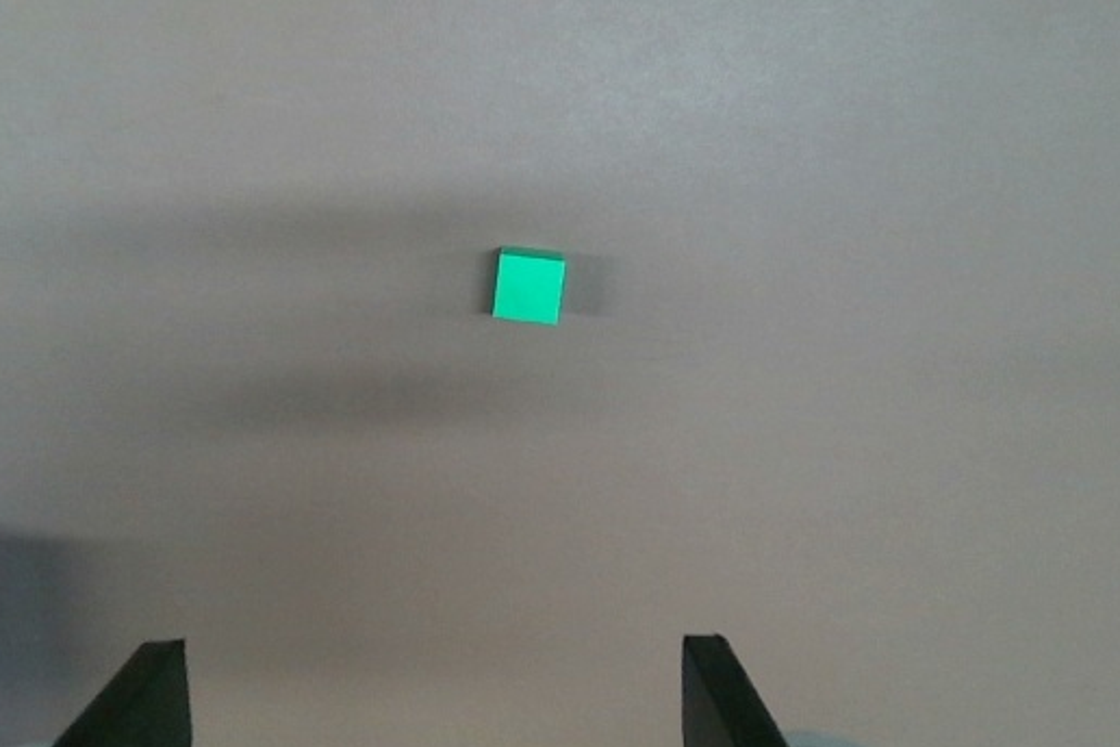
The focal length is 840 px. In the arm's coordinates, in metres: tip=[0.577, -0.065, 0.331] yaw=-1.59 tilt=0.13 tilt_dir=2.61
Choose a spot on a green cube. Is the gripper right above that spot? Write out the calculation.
Green cube: pixel (530, 285)
Spot straight below the gripper: (504, 316)
Offset right in the image ≈ 0.016 m
Offset up in the image ≈ 0.023 m
Image right, in the arm's axes = (cos(yaw), sin(yaw)) = (cos(-1.59), sin(-1.59)) = (-0.019, -1.000)
Image up, in the arm's axes = (-sin(yaw), cos(yaw)) = (1.000, -0.019)
Move = offset right × image right + offset up × image up = 0.016 × (-0.019, -1.000) + 0.023 × (1.000, -0.019) = (0.023, -0.016) m
Target = tip + move = (0.577, -0.065) + (0.023, -0.016) = (0.600, -0.081) m
Length of the move = √(0.023² + (-0.016)²) = 0.028 m
Lined up (within 0.02 m)? 0.028 ≥ 0.02, so no
